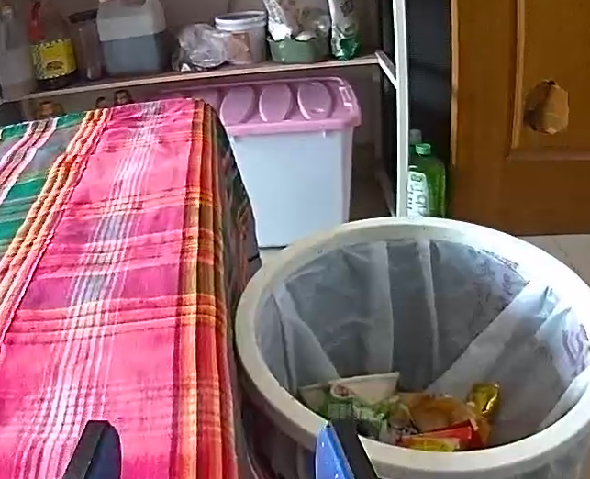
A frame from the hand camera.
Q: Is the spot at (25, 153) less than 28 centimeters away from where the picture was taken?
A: no
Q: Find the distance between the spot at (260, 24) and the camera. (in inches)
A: Somewhere near 52.0 inches.
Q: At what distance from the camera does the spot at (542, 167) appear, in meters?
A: About 1.245 meters from the camera.
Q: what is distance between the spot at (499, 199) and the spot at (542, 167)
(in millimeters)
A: They're about 134 millimeters apart.
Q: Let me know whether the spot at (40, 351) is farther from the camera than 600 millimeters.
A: no
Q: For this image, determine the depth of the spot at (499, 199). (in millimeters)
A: Somewhere near 1282 millimeters.
